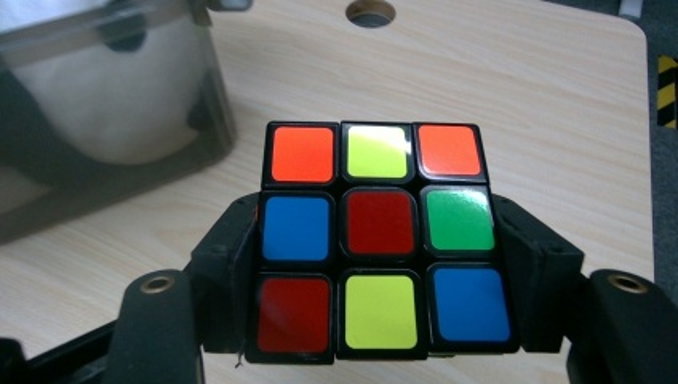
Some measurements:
Question: How wide should I open the fingers to get around the colour puzzle cube? [cm]
Answer: approx. 5.7 centimetres

Question: Please tell me the depth of the plush panda as seen from the camera. [cm]
Answer: approx. 17.4 centimetres

Question: How far away from the viewer does the colour puzzle cube sit? [cm]
Answer: approx. 7.9 centimetres

